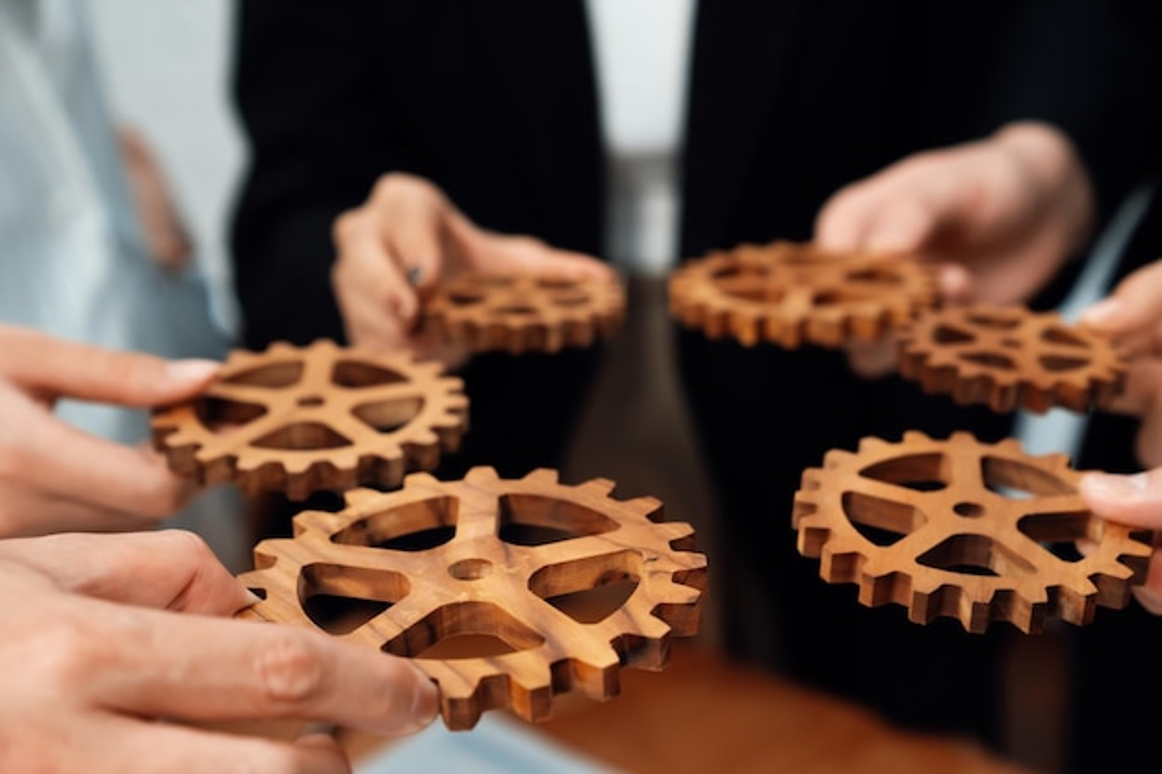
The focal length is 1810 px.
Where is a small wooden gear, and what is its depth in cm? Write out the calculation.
Location: (492, 583)
Opposite edges: (240, 576), (700, 598)
Apparent size = √((700 − 240)² + (598 − 576)²) = 461 px
Physical size ≈ 10.3 cm
Distance = focal length × physical size / apparent size = 1810 × 10.3 / 461 = 40.4 cm
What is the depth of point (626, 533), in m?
0.418
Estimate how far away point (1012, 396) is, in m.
0.504
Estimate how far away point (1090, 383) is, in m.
0.501
